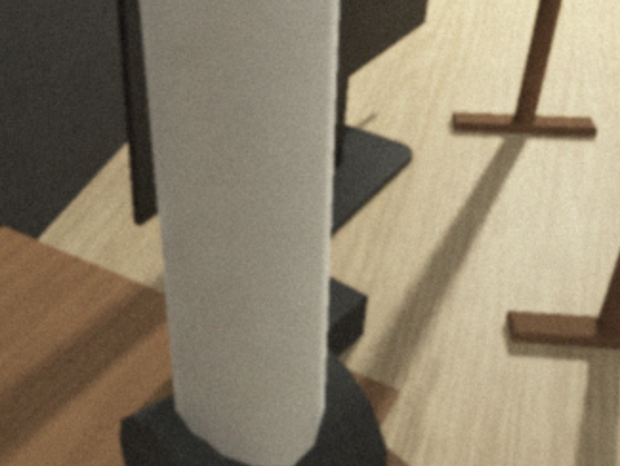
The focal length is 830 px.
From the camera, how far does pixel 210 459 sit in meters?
0.411

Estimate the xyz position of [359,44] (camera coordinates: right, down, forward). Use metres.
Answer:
(0.052, -0.206, 0.916)

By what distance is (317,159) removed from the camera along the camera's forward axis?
341mm

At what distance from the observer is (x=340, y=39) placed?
812 mm

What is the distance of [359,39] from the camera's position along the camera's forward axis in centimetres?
91.1

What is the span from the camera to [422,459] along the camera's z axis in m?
0.621

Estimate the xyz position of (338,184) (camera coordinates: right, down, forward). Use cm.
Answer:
(2.8, -5.2, 88.8)

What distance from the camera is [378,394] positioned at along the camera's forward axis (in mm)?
666

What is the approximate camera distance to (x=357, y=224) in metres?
0.849

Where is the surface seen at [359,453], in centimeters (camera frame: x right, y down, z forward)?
(2.4, 11.5, 45.0)

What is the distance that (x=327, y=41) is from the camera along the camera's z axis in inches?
12.49

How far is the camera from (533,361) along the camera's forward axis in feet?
2.327
